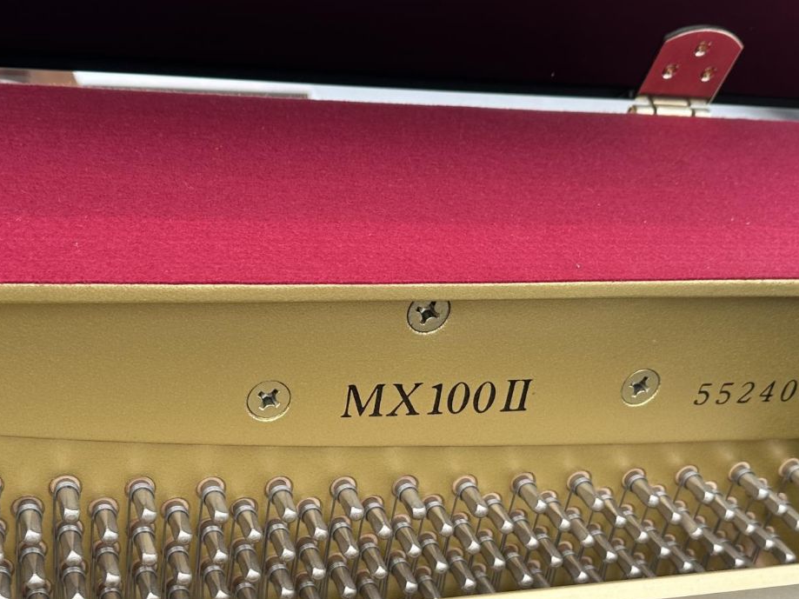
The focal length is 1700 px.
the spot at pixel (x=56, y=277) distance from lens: 59.0 cm
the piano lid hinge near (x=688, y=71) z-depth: 79.2 cm
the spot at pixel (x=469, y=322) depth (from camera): 66.6 cm
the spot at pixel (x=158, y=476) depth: 66.7 cm
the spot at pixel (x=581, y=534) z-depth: 73.3 cm
